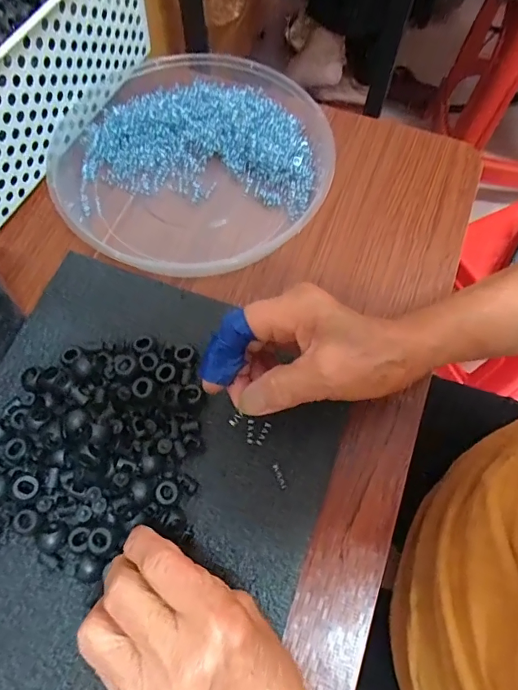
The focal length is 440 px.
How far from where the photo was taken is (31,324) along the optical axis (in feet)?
1.103

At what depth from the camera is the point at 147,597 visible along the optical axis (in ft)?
0.669

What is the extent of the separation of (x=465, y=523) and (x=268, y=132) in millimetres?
353

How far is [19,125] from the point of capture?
1.135ft

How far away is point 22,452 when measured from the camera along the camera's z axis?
0.289m

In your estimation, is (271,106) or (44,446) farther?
(271,106)

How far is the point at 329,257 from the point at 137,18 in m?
0.293

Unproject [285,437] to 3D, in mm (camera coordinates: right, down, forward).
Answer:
(18, 63, 299)

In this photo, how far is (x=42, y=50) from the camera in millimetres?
334

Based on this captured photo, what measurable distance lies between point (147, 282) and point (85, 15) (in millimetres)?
225

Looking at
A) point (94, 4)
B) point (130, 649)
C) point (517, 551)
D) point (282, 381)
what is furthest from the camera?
point (94, 4)

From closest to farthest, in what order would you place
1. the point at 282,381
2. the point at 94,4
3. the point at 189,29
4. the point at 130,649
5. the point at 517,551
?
the point at 130,649 → the point at 282,381 → the point at 517,551 → the point at 94,4 → the point at 189,29

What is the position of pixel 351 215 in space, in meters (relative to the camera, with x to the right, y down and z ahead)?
(0.082, -0.116, 0.393)

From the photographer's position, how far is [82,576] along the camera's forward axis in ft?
0.847

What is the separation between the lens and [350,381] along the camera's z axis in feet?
0.754

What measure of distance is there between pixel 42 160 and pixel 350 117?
11.23 inches

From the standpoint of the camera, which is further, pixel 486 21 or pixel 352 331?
pixel 486 21

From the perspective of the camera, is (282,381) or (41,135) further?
(41,135)

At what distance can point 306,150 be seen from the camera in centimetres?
39.2

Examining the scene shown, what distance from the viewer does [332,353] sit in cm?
22.9

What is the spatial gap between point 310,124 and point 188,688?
40.8cm

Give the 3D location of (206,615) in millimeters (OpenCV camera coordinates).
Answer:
(-23, 119, 193)

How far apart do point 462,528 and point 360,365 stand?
16.8 centimetres
